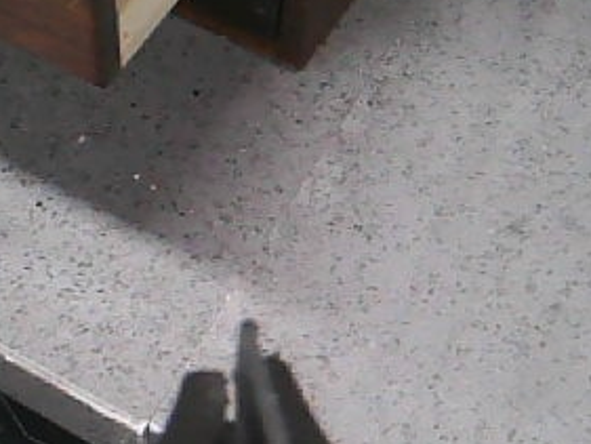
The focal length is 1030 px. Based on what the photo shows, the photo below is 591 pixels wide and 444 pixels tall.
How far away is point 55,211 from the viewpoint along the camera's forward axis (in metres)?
0.398

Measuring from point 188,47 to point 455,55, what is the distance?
4.73 inches

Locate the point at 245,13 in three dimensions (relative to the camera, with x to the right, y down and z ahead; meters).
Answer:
(-0.021, -0.088, 0.435)

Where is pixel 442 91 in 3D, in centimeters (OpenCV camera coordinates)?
(6.4, -5.7, 45.5)

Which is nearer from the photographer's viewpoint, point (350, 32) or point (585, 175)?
point (585, 175)

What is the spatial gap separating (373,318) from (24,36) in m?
0.171

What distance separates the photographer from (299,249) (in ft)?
1.316

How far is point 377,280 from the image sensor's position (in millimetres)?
398

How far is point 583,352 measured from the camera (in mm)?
392

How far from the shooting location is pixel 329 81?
451 millimetres

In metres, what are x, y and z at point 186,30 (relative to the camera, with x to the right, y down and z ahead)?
(-0.049, -0.086, 0.457)

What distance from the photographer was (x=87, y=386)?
1.185 feet

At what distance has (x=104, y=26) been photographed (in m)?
0.273

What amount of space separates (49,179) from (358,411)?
150 mm

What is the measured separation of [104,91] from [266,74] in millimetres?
71

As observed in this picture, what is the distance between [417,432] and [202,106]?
16.0 cm

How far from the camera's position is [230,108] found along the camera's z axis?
0.435 metres

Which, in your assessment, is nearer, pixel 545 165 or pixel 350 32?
pixel 545 165

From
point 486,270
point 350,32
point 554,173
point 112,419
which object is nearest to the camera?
point 112,419

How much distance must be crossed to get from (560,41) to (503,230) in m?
0.114

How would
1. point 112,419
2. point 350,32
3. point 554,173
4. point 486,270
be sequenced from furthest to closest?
1. point 350,32
2. point 554,173
3. point 486,270
4. point 112,419

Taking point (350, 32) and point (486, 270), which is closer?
point (486, 270)

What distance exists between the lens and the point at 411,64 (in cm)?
46.2
